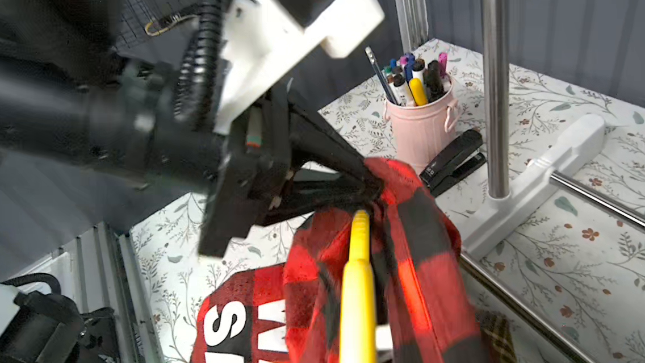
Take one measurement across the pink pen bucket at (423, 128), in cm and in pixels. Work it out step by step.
Real span ≈ 8.4 cm
Edges: (395, 139), (455, 125)
Span in the image = √((455 - 395)² + (139 - 125)²) = 62 px
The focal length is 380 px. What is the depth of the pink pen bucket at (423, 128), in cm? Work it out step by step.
Depth = focal length × real span / span in the image = 380 × 8.4 / 62 = 51.5 cm
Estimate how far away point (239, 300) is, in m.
0.302
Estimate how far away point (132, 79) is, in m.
0.166
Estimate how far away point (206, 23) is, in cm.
14.9
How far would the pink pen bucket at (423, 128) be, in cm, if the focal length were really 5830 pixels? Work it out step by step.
Depth = focal length × real span / span in the image = 5830 × 8.4 / 62 = 789.9 cm
